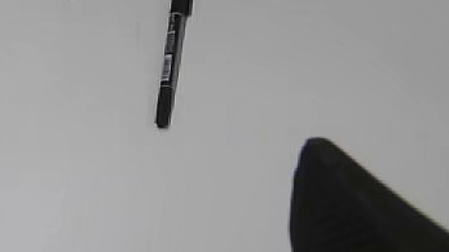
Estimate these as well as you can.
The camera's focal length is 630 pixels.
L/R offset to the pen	2.7 cm right.
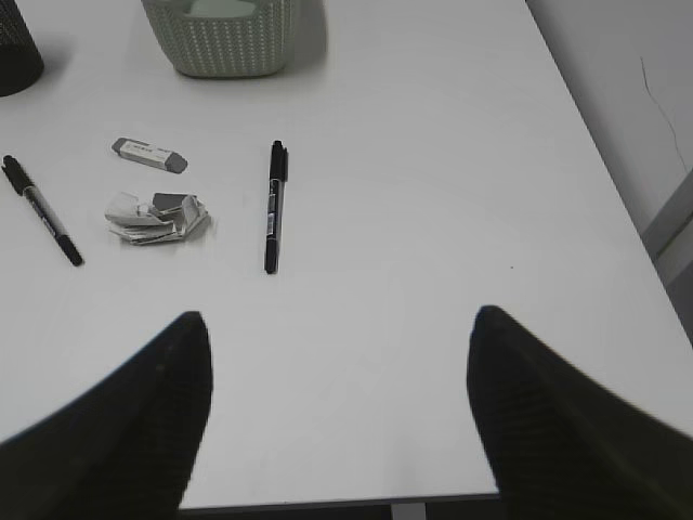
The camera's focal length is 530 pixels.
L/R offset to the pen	5.2 cm left.
